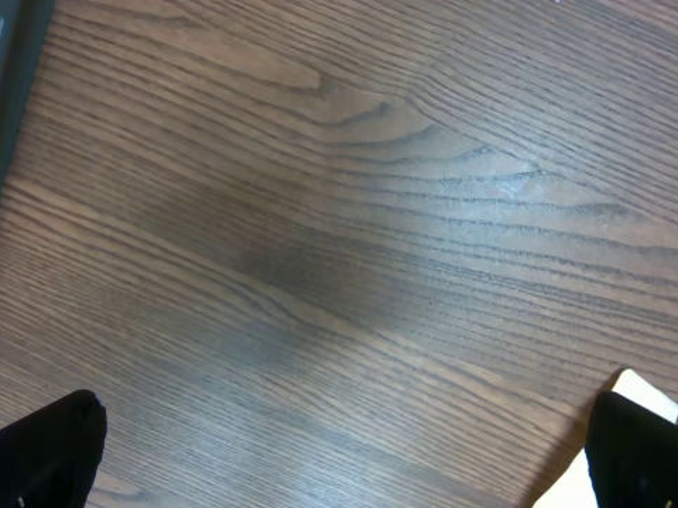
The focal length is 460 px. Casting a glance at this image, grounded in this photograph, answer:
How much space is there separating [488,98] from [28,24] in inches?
9.86

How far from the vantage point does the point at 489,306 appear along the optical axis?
0.269 metres

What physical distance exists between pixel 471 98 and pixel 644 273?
0.467 ft

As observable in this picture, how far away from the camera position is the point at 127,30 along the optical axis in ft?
0.843

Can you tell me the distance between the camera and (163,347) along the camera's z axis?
28.3cm

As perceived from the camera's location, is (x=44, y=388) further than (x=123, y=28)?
Yes

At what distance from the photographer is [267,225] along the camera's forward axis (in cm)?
26.9

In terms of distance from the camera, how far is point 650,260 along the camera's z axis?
26.1 centimetres

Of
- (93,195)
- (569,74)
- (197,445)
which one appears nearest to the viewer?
(569,74)

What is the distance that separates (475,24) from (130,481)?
1.146 ft

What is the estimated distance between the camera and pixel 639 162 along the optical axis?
0.832ft

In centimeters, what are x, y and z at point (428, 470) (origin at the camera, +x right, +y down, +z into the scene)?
(5.6, 13.6, 28.6)

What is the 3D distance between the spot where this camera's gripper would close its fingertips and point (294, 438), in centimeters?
21.1

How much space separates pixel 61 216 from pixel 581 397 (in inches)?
13.06

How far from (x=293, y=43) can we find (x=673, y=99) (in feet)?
0.692

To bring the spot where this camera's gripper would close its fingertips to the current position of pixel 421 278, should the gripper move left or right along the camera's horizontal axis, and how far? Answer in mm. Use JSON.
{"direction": "right", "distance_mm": 49}

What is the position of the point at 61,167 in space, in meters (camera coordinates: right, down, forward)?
(-0.164, -0.051, 0.270)

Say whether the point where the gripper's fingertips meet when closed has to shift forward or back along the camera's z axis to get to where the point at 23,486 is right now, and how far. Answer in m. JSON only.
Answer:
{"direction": "back", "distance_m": 0.023}

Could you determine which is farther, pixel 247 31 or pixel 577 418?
pixel 577 418

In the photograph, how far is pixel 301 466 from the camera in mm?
290

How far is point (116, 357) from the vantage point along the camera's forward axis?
0.937 feet

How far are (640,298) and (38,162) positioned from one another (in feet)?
1.190

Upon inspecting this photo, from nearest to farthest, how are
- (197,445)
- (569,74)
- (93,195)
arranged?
(569,74) → (93,195) → (197,445)

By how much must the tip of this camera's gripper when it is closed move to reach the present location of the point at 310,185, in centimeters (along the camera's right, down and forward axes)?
(-1.6, -7.3, 16.9)

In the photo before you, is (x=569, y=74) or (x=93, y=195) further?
(x=93, y=195)

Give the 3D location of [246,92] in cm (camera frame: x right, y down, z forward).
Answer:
(-5.2, -9.1, 25.9)

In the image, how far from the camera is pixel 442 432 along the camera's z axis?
0.925ft
